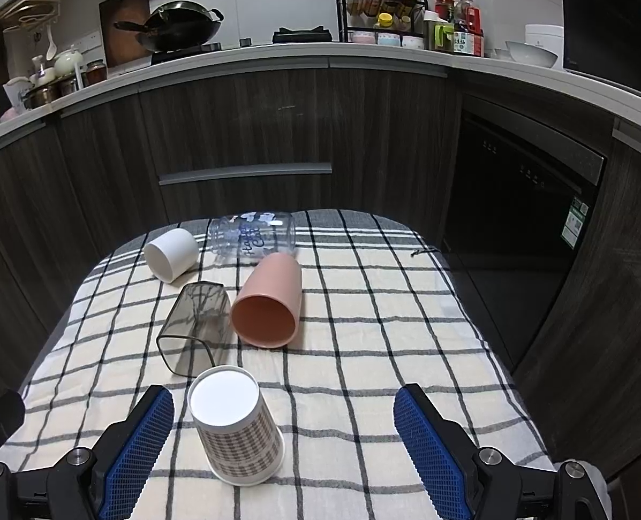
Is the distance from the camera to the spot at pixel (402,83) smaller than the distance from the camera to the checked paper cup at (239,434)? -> nope
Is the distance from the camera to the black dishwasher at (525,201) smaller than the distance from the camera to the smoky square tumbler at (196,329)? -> nope
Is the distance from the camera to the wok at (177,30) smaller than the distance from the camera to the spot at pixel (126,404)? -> nope
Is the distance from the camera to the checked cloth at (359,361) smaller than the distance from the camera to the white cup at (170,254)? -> yep
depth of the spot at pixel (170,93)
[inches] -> 34.1
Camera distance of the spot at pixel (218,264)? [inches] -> 19.5
